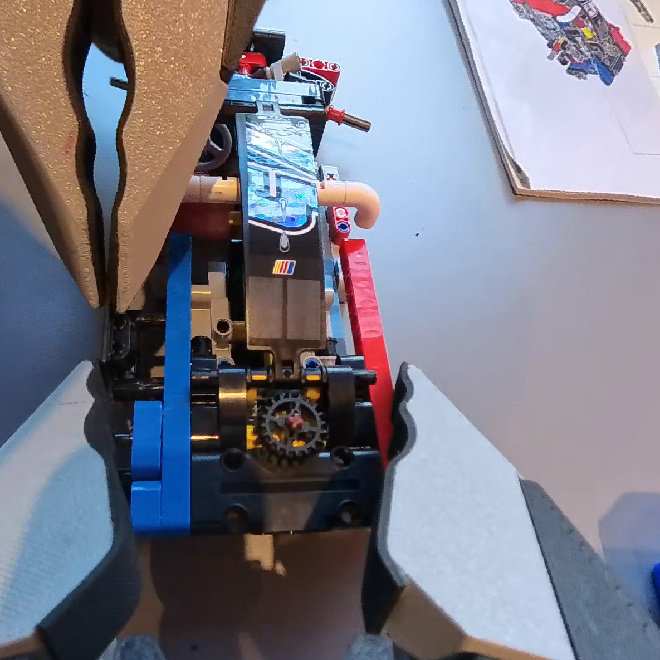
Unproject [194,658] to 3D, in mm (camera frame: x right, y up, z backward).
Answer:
(-45, -110, -127)

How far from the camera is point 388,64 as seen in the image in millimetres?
320

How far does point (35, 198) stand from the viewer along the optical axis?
4.44 inches

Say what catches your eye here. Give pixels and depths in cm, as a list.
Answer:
- red beam (365,293): 16.5 cm
- blue beam (179,333): 13.6 cm
- long lego car model (287,287): 13.5 cm
- black gear (293,423): 12.1 cm
- open instruction booklet (585,91): 34.9 cm

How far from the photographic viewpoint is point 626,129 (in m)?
0.339

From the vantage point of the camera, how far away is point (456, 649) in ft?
0.192

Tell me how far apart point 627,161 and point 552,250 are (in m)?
0.094

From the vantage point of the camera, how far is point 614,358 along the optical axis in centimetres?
24.4

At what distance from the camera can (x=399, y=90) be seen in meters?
0.310

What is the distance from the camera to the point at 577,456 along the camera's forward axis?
210 mm

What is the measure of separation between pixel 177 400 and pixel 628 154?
1.044 feet

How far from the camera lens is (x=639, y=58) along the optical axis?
38.2 centimetres

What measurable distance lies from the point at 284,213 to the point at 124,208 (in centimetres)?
4.8

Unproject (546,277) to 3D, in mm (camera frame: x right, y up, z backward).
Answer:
(105, 22, -261)
